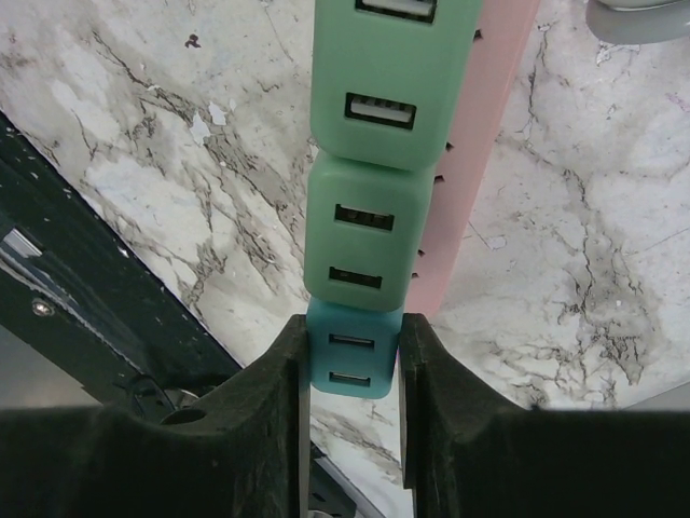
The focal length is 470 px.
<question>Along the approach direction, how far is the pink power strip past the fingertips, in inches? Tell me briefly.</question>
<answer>Around 1.1 inches to go.</answer>
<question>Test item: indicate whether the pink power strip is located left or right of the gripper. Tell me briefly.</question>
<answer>Hmm, right.</answer>
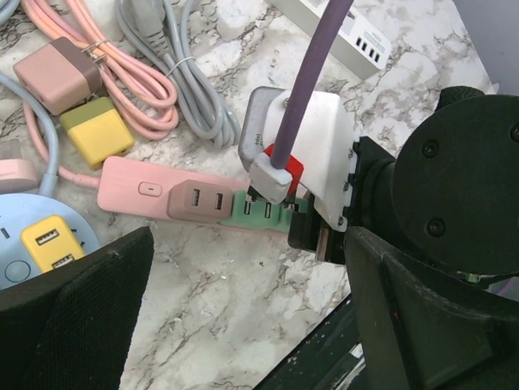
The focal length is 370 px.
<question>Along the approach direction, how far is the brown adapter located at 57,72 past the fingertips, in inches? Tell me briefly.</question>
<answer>Around 6.2 inches to go.</answer>
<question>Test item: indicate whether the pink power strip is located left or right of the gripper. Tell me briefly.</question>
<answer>Hmm, left.</answer>
